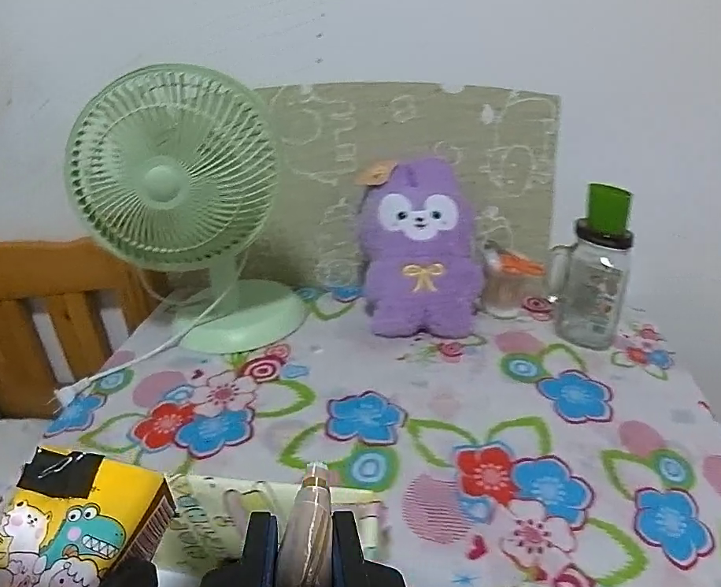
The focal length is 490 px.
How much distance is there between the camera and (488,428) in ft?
1.35

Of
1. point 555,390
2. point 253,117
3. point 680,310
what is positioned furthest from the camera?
point 680,310

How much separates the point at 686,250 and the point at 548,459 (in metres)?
0.47

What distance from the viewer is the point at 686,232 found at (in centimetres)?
60.6

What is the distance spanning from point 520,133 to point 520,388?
33.3 centimetres

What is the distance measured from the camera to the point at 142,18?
54.8cm

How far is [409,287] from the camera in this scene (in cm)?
54.2

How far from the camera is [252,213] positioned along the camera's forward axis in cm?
46.4

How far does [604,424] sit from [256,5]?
2.047 ft

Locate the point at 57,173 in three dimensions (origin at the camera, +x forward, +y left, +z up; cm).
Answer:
(64.1, 45.7, 21.4)

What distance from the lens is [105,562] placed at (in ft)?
0.32

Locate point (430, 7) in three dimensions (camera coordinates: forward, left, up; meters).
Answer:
(0.533, -0.097, 0.366)

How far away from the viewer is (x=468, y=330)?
0.56m

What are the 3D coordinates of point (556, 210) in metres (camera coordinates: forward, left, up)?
(0.627, -0.269, 0.124)

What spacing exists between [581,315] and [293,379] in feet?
1.11

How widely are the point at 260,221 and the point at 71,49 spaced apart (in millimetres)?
443

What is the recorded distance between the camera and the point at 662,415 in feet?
1.39

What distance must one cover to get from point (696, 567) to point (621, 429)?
16.3 centimetres

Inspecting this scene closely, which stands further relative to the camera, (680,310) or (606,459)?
(680,310)

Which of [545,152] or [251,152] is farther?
[545,152]

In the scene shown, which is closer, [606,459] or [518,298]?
[606,459]

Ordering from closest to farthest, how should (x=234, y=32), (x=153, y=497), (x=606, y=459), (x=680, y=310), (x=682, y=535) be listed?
(x=153, y=497), (x=682, y=535), (x=606, y=459), (x=234, y=32), (x=680, y=310)

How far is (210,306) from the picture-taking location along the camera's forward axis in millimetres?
546
